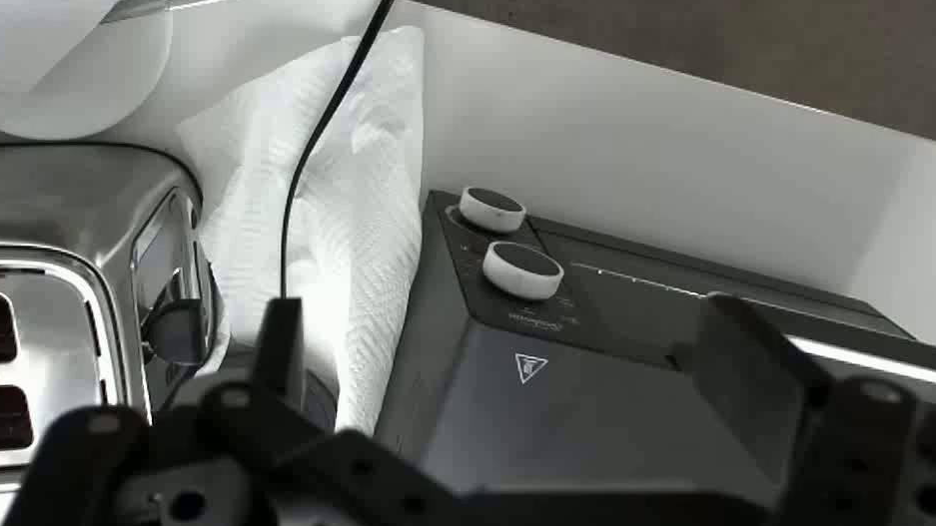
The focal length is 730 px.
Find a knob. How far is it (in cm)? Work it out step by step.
Location: (527, 274)
Edge pixels: (485, 255), (557, 286)
Size in the image = √((557 - 485)² + (286 - 255)²) = 78 px
True size ≈ 4.1 cm
Depth = focal length · true size / size in the image = 730 · 4.1 / 78 = 38.4 cm
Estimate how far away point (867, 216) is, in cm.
58.0
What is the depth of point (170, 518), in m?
0.113
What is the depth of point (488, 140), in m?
0.543
